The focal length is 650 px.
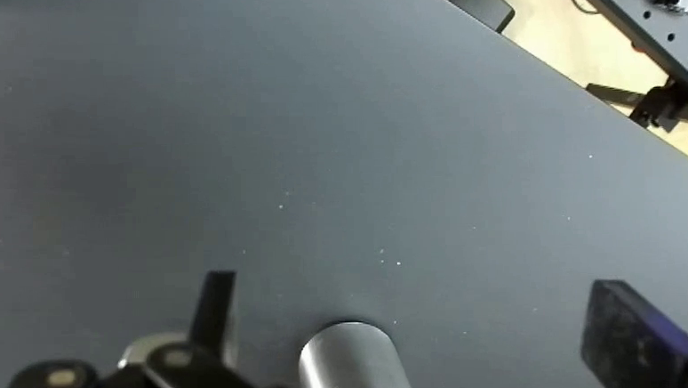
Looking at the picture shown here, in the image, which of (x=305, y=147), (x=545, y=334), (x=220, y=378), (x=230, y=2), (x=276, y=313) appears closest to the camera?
(x=220, y=378)

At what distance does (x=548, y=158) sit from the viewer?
58.9cm

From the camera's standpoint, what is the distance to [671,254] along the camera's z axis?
2.092 feet

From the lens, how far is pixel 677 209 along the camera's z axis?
624 mm

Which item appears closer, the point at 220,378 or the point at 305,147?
the point at 220,378

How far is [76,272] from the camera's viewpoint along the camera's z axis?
1.820 ft

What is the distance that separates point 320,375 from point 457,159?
0.221 meters

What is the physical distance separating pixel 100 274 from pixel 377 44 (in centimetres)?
30.9

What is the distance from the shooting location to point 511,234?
1.989ft

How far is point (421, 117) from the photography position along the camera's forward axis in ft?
1.840

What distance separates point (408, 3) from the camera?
1.744ft

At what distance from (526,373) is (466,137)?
0.253 metres

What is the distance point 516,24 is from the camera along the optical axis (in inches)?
54.06

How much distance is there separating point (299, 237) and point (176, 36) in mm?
198

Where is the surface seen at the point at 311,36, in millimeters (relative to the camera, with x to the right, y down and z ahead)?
(-27, -125, 528)

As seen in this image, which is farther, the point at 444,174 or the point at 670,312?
the point at 670,312

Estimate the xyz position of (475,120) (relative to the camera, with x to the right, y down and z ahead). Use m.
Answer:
(0.110, -0.062, 0.569)

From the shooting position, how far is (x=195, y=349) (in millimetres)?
115

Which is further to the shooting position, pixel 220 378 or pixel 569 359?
pixel 569 359

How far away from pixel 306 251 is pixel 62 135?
228 millimetres

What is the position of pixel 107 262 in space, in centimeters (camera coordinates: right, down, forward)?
(-20.8, 6.0, 55.6)

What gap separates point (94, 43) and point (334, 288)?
29.2cm

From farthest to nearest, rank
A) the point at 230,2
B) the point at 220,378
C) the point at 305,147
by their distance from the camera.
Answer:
the point at 305,147 > the point at 230,2 > the point at 220,378
